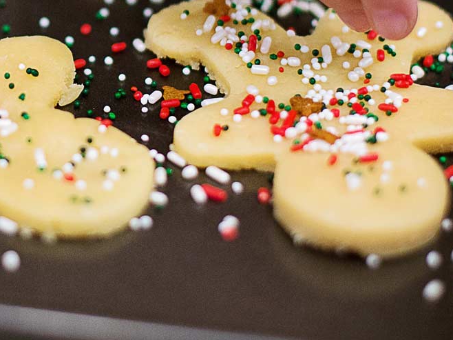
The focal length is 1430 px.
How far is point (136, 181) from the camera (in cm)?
32.2
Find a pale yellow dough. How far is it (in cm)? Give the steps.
Position in the image: (346, 166)
Opposite edges: (148, 35), (445, 181)
Size in the image = sqrt((445 - 148)**2 + (181 - 35)**2) = 331 px
True size ~ 7.7 cm
Distance = focal length * true size / size in the image = 1430 * 7.7 / 331 = 33.3 cm
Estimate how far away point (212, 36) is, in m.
0.36
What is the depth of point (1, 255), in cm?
30.9
